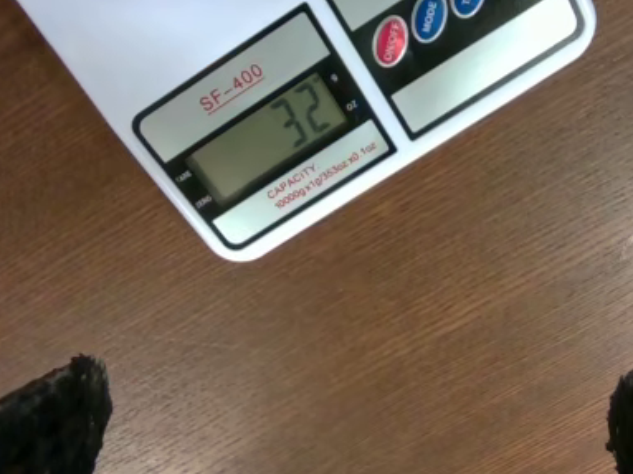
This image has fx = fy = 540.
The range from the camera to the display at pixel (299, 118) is 6.9 inches.
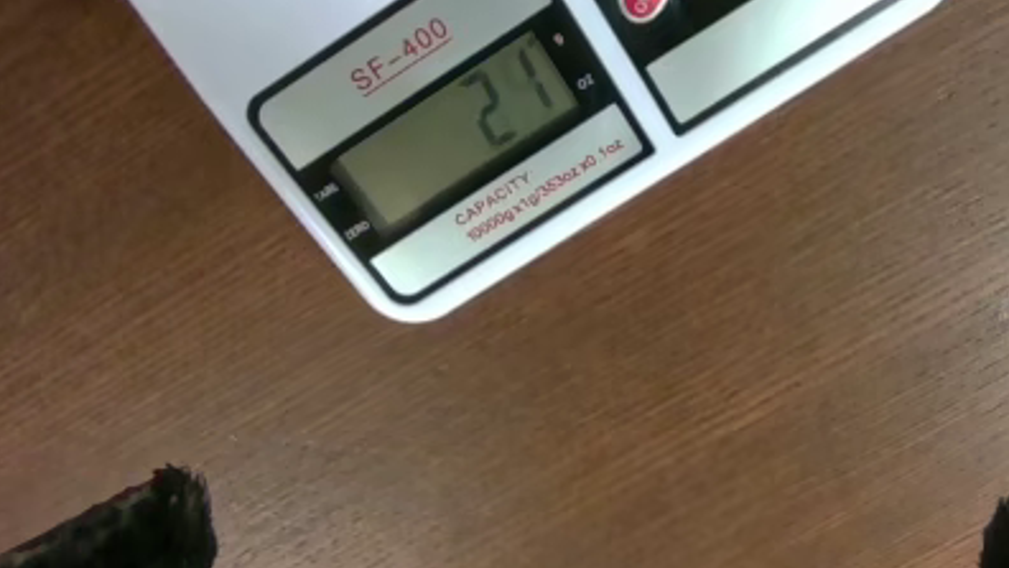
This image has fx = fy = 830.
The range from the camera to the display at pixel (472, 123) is 7.0 inches.
